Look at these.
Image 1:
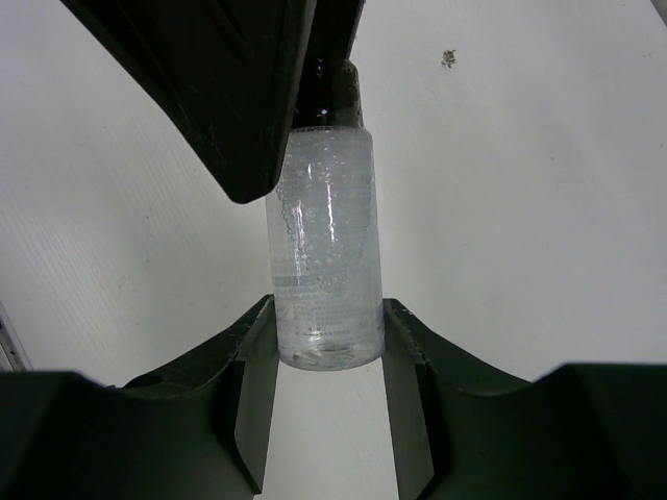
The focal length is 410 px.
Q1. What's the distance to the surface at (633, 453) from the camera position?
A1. 3 centimetres.

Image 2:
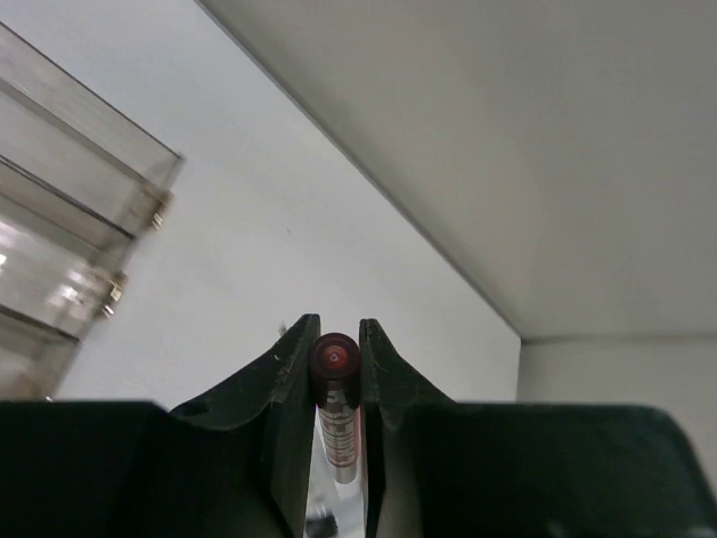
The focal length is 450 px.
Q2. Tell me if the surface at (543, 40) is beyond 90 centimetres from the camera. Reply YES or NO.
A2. NO.

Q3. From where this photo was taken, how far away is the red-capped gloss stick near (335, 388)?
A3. 11 centimetres.

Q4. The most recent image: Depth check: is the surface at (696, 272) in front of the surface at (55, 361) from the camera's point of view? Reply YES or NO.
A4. NO.

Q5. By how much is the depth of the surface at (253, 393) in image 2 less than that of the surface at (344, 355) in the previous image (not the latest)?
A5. 4 centimetres.

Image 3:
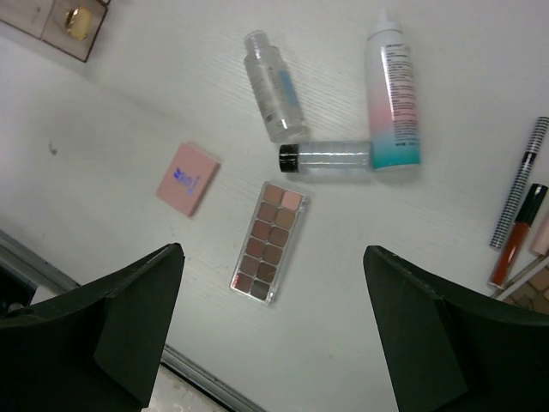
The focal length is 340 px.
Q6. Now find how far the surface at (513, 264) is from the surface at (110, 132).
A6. 47 centimetres.

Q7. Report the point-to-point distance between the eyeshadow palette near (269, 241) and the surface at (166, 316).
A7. 24 centimetres.

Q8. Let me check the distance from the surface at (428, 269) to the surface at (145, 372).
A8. 30 centimetres.

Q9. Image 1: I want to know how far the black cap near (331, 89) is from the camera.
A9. 12 centimetres.

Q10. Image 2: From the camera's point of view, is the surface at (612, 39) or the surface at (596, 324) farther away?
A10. The surface at (596, 324).

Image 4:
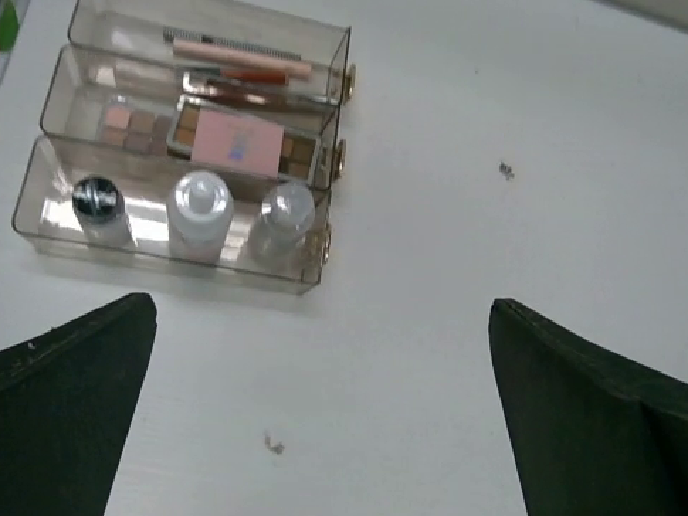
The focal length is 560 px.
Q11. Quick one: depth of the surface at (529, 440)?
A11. 12 centimetres.

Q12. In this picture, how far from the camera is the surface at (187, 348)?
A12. 45 centimetres.

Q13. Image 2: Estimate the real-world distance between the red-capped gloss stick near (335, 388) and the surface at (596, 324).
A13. 94 centimetres.

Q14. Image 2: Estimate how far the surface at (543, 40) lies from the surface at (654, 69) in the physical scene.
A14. 11 centimetres.

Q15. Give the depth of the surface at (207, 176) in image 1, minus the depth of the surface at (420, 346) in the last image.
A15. -17 centimetres.

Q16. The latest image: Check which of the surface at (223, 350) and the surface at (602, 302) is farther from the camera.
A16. The surface at (602, 302).

